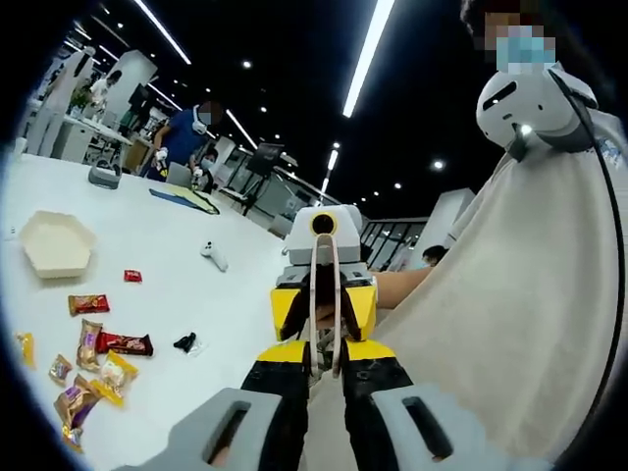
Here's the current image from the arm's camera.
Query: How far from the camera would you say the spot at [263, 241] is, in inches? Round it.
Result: 54 in.
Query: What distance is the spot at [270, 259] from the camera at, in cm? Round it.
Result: 108 cm.
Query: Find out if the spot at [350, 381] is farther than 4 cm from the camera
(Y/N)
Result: Y.
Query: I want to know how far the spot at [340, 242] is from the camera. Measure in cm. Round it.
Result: 22 cm.
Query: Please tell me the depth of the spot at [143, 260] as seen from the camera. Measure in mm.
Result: 369 mm.
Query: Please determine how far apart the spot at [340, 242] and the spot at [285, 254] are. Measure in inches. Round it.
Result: 46 in.
